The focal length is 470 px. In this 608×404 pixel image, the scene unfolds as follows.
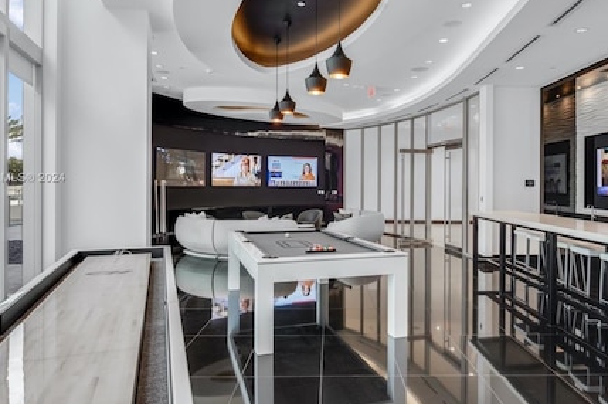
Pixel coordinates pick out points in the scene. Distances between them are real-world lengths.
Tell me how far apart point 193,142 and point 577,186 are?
886 cm

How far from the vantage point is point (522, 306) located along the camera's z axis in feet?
17.1

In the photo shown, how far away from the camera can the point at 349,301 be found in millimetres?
5714

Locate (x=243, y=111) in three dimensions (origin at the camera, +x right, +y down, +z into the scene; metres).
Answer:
(-1.45, -2.21, 11.38)

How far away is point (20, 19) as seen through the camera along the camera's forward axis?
15.7 ft

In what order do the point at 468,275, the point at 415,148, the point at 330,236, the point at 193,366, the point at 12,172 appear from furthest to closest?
the point at 415,148 → the point at 468,275 → the point at 330,236 → the point at 12,172 → the point at 193,366

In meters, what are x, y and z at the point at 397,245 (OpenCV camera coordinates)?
(2.13, 0.98, 10.50)

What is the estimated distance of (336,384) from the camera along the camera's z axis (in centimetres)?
340

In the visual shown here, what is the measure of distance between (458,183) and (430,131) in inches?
69.5

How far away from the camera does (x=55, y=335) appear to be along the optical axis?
254 cm

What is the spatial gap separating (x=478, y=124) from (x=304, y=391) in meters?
7.07

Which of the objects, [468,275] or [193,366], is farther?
[468,275]

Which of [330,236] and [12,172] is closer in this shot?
[12,172]

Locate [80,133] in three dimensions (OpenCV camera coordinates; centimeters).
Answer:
(-258, -80, 558)

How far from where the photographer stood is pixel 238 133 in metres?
13.2

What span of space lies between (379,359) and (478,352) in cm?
88

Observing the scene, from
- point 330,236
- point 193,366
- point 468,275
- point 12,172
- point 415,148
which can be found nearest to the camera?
point 193,366

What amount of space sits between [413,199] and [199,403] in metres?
8.86

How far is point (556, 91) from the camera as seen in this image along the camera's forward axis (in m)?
7.95

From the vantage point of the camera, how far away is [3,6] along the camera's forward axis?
13.6 feet

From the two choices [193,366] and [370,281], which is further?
[370,281]

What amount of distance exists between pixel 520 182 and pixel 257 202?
7.51m

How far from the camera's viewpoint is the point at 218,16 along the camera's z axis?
19.0ft
